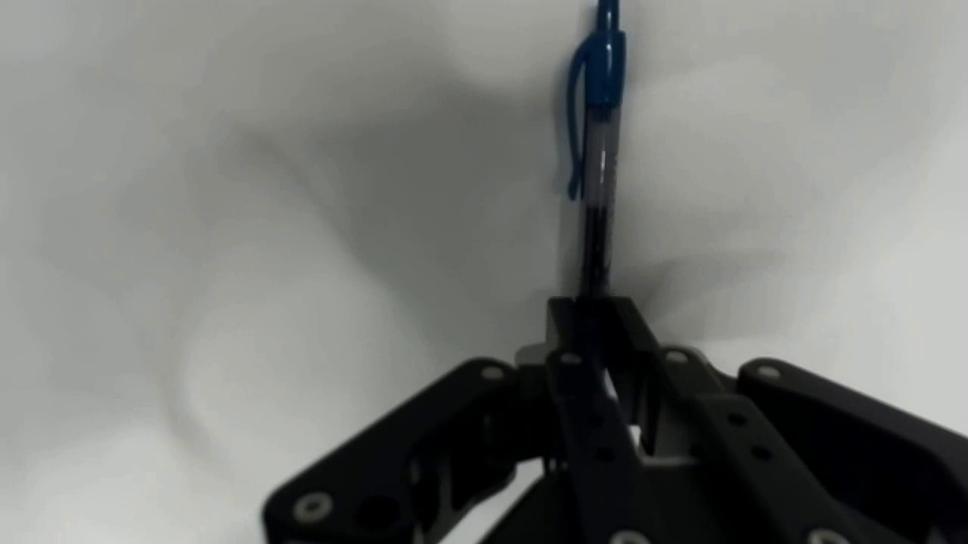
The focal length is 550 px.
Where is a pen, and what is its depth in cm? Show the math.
Location: (600, 55)
Edge pixels: (570, 146), (618, 149)
Apparent size = √((618 - 570)² + (149 - 146)²) = 48 px
Real size ≈ 1.4 cm
Depth = focal length · real size / apparent size = 550 · 1.4 / 48 = 16.0 cm
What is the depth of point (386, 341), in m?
0.187
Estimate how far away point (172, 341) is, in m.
0.190
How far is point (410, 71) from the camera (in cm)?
16.1
